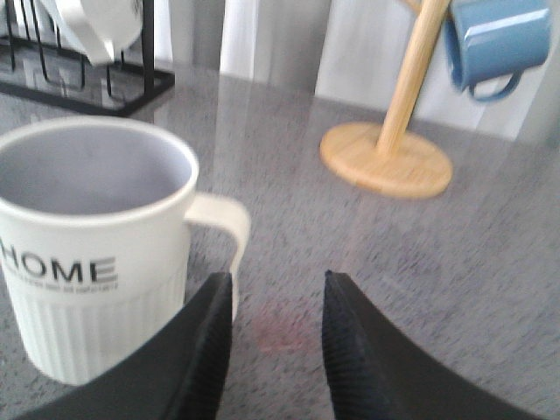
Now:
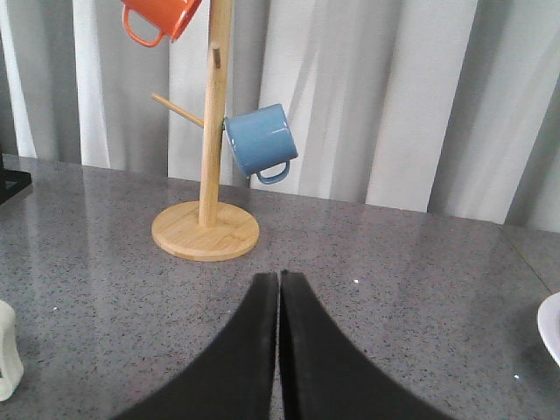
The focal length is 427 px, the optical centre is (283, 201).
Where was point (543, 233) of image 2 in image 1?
out of view
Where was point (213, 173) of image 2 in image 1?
[414, 82]
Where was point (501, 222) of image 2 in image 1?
out of view
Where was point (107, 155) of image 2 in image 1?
[252, 62]
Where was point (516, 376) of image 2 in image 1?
out of view
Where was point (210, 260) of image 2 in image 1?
[400, 195]
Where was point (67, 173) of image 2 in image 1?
[208, 80]
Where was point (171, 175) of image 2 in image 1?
[319, 93]
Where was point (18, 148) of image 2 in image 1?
[153, 48]
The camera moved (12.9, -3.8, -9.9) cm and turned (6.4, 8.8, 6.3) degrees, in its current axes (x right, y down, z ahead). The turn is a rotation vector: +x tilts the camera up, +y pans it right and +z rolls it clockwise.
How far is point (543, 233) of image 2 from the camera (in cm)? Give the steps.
Match in image 1: out of view, so can't triangulate
Depth by eye ≈ 66.3 cm
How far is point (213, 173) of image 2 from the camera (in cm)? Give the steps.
Match in image 1: (414, 82)
Lens distortion: small
With the camera's turn undone = (414, 82) rotated by (-6.4, -8.8, -6.3) degrees = (332, 126)
Shift in x = 332 - 213 = 119 px
Pixels from centre = 332 - 283 = 49 px
Depth = (focal length × move right - pixels from centre × move ahead) / shift = (427 × 12.9 - 49 × (-9.9)) / 119 = (5508.3 - (-485.1)) / 119 = 5993.4 / 119 = 50.4 cm
